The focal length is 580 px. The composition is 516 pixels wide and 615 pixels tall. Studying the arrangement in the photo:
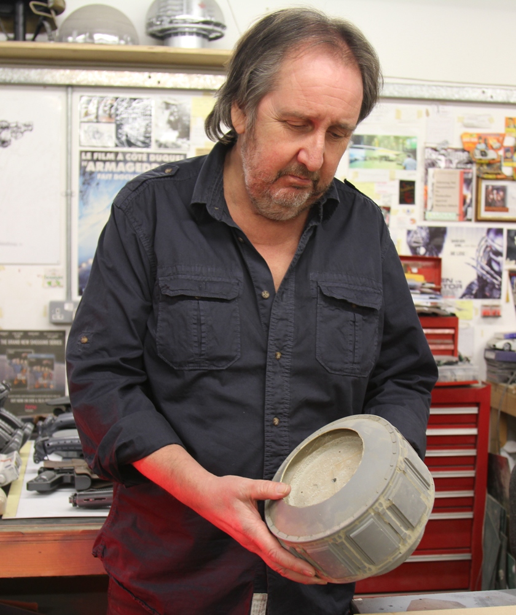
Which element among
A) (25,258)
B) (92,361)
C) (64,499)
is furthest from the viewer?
(25,258)

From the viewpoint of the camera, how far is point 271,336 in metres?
1.09

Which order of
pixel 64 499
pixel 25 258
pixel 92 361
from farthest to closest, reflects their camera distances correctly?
pixel 25 258
pixel 64 499
pixel 92 361

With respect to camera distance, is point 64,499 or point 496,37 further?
point 496,37

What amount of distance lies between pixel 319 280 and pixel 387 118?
1729mm

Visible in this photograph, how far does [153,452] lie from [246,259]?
40cm

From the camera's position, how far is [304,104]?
1.01 metres

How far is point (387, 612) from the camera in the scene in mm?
1019

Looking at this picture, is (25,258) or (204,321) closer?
(204,321)

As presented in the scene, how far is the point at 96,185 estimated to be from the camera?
8.12ft

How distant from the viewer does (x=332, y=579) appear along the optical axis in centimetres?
81

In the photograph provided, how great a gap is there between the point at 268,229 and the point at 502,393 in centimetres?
177

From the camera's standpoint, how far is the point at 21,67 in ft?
7.80

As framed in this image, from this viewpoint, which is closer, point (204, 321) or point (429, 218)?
point (204, 321)

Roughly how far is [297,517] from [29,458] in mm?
1454

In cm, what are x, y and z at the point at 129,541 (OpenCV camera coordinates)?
(-25, 46, 113)

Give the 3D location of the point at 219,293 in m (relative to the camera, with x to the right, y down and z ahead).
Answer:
(-0.07, -0.03, 1.10)

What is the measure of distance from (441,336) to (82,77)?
5.95 feet

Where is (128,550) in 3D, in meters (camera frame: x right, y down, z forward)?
(-0.25, 0.47, 1.12)

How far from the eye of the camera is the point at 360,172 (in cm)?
262

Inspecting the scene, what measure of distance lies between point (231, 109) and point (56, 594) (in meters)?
1.80

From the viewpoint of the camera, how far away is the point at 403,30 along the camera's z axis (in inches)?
101

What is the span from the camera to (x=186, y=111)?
8.20ft
